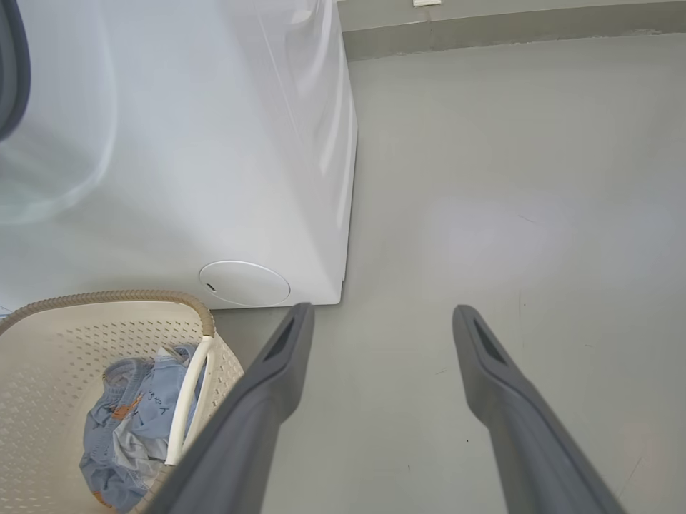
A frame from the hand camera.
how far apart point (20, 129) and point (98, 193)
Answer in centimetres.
around 7.2 centimetres

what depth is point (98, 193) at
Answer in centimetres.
around 31.7 centimetres

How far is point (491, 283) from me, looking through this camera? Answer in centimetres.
around 44.9 centimetres

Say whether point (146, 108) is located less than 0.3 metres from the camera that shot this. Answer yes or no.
yes

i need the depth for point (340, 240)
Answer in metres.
around 0.468 metres

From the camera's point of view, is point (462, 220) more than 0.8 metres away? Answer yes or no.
no

